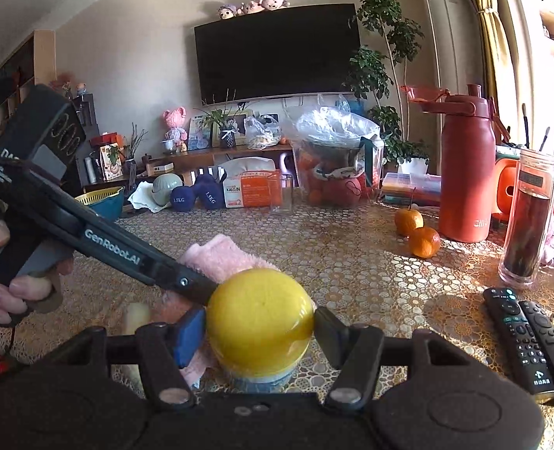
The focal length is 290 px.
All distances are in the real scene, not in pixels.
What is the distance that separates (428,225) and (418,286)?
8.46 inches

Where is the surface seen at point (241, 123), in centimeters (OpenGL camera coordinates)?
(-25.0, 74.1, -201.7)

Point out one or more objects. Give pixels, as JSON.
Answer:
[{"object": "remotes", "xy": [528, 345]}]

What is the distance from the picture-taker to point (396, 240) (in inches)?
17.63

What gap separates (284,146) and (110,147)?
161.9cm

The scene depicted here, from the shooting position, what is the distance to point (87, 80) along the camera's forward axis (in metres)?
2.244

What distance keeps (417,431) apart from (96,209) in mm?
709

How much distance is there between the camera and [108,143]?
2308 millimetres

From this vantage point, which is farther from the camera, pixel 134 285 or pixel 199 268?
pixel 134 285

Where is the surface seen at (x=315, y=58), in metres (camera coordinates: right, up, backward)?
(0.269, 1.117, -1.705)

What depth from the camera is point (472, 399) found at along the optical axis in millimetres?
44

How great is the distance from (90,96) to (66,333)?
9.622ft

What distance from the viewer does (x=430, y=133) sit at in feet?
5.458

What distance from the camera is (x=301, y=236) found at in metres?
0.490

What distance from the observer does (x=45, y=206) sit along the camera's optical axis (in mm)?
118

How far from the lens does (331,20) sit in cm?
157.4

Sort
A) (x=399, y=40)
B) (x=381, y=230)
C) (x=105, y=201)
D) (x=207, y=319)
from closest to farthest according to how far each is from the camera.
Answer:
(x=207, y=319)
(x=381, y=230)
(x=105, y=201)
(x=399, y=40)

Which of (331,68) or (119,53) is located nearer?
(331,68)
